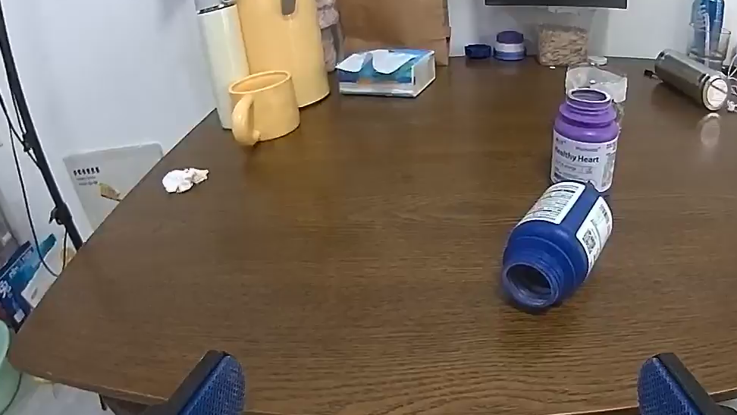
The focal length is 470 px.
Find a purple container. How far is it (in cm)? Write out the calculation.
Location: (584, 144)
Endpoints: (552, 134), (617, 144)
Span in the image = √((617 − 552)² + (144 − 134)²) = 66 px
Actual span ≈ 6.0 cm
Depth = focal length × actual span / span in the image = 470 × 6.0 / 66 = 42.7 cm
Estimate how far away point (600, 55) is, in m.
0.867
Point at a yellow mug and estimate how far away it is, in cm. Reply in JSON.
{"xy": [261, 107], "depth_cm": 56.3}
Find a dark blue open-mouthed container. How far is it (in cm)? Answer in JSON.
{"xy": [557, 244], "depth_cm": 29.4}
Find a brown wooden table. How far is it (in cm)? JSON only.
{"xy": [291, 283], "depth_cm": 35.5}
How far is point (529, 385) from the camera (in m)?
0.268
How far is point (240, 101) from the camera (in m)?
0.537
